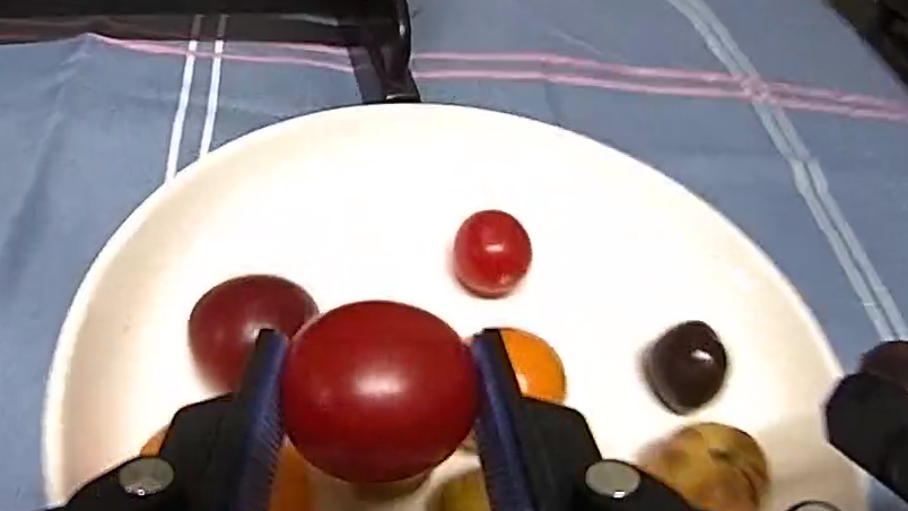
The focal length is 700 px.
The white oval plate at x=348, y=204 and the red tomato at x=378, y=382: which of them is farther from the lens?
The white oval plate.
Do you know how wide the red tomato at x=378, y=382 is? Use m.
Approximately 0.031 m.
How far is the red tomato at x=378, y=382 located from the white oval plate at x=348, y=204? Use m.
Approximately 0.154 m.
